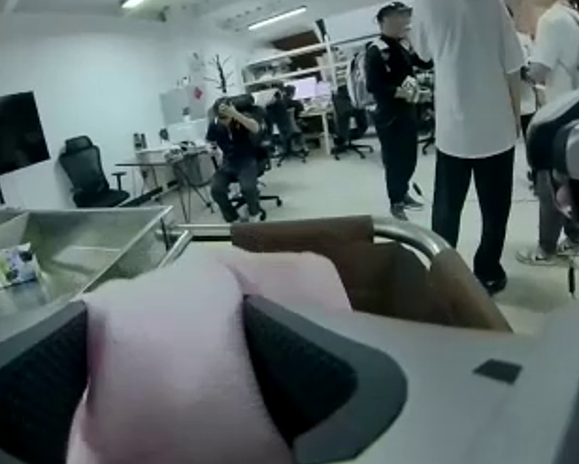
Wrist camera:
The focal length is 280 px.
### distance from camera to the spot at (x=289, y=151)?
roughly 5.01 metres

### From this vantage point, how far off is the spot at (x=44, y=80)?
roughly 1.97 metres

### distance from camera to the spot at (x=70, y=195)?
roughly 2.58 metres

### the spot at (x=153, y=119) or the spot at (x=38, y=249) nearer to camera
the spot at (x=38, y=249)

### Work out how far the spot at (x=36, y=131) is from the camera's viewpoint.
roughly 1.77 metres

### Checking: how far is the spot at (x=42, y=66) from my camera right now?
roughly 1.91 metres

